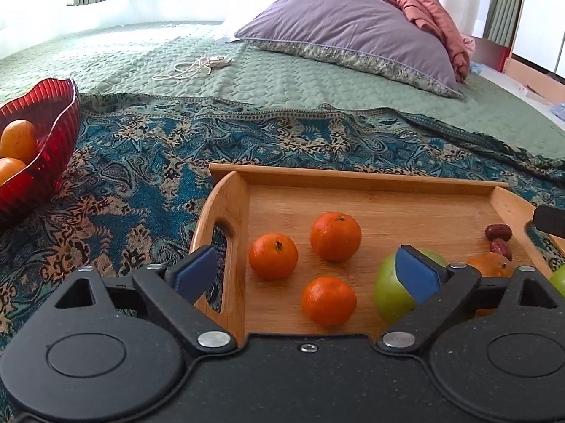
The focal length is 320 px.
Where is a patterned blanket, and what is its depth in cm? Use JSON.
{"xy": [137, 181], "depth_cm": 29.3}
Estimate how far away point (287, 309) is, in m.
0.21
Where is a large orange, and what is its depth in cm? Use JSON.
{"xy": [334, 232], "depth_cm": 23.5}
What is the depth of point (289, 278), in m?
0.23
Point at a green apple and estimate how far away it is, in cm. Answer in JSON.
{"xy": [395, 303], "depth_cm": 18.0}
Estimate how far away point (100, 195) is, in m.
0.27
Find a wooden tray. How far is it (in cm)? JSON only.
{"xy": [442, 215], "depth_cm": 32.0}
